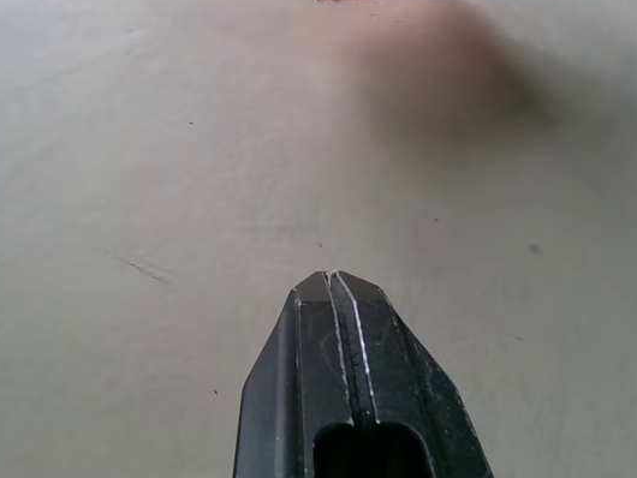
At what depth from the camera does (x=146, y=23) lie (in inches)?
6.51

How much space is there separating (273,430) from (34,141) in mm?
114

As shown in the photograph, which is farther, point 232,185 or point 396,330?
point 232,185

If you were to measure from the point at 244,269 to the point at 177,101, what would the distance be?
6.2 cm

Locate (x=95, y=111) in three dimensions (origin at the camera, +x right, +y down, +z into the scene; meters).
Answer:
(-0.066, -0.038, 0.139)

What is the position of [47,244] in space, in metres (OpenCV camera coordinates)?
(-0.066, 0.001, 0.112)

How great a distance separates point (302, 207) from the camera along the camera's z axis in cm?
13.7

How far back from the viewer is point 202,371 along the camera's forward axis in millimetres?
105

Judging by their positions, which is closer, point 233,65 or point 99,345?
point 99,345

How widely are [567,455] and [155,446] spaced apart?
0.313 feet

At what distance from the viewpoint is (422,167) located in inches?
6.17

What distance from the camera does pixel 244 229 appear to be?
12.8 centimetres

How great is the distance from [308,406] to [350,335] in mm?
14

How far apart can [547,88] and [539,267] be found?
90mm

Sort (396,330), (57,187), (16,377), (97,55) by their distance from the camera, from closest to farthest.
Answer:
(396,330) → (16,377) → (57,187) → (97,55)

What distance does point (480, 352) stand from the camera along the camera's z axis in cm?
12.4

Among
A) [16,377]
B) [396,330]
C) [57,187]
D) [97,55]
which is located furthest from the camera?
[97,55]

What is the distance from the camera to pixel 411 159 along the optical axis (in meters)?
0.158

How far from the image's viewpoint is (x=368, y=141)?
0.519 feet

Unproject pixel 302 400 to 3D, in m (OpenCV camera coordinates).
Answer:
(-0.002, 0.021, 0.061)

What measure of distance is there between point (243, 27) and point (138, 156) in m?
0.072

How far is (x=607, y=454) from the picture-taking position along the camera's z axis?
4.57 inches
